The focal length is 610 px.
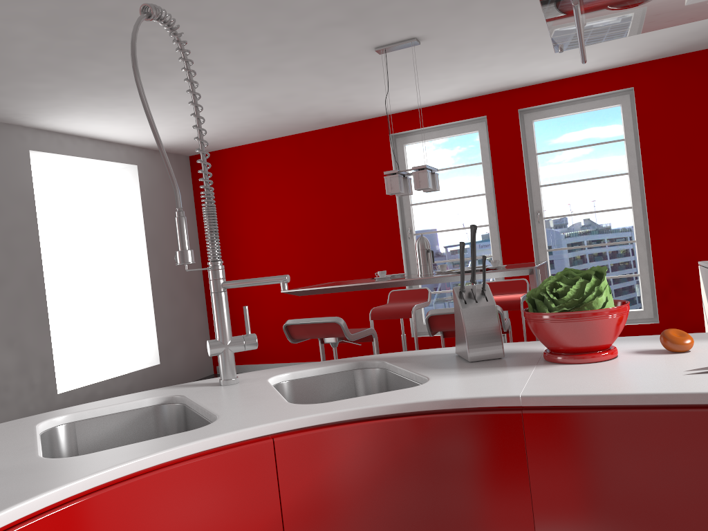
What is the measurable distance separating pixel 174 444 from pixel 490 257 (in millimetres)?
5333

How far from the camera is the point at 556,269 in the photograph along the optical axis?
586cm

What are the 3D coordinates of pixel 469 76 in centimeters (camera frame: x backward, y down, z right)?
(-521, -161, 98)

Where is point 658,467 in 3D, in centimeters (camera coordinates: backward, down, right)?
(-102, 34, 51)

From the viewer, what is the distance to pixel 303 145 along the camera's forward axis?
6.68 meters

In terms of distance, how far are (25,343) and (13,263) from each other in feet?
2.19

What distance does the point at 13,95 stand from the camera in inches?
173

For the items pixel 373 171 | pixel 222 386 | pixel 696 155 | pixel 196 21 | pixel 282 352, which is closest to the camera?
pixel 222 386

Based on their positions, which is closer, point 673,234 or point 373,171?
point 673,234

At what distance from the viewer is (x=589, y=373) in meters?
1.22

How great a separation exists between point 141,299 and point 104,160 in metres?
1.49

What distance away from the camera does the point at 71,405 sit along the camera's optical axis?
5.37 m

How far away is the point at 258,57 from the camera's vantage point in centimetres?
416

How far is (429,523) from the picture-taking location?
115 centimetres

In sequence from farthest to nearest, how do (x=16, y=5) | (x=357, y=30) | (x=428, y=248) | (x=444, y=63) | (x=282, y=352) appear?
(x=282, y=352) → (x=444, y=63) → (x=428, y=248) → (x=357, y=30) → (x=16, y=5)

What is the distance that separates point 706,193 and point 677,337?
4.63 meters

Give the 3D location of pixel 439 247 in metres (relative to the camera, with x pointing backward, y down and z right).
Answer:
(-6.29, -0.18, 0.88)

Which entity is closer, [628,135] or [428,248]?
[428,248]

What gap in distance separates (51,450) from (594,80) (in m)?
5.46

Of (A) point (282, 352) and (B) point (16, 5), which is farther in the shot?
(A) point (282, 352)

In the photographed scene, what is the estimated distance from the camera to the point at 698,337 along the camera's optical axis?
1.46 m

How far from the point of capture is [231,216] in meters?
7.08

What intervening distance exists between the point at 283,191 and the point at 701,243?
4.12 meters
